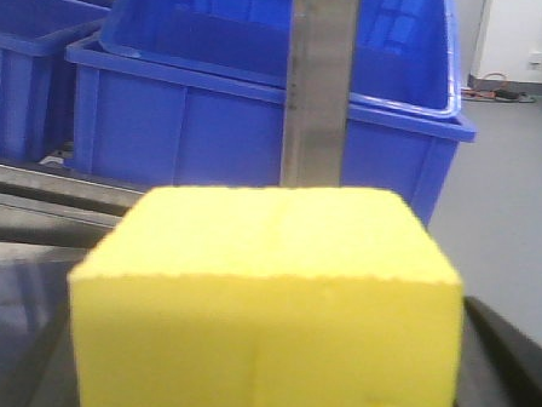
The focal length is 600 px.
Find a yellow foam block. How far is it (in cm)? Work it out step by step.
Pixel: (269, 334)
Endpoints: (74, 337), (459, 337)
Apparent size = 459 - 74 = 385 px
Real size ≈ 4.9 cm
Distance from the camera = focal length × real size / apparent size = 600 × 4.9 / 385 = 7.6 cm
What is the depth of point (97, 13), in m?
0.901
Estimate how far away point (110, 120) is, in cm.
69.3
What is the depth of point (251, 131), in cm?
68.8
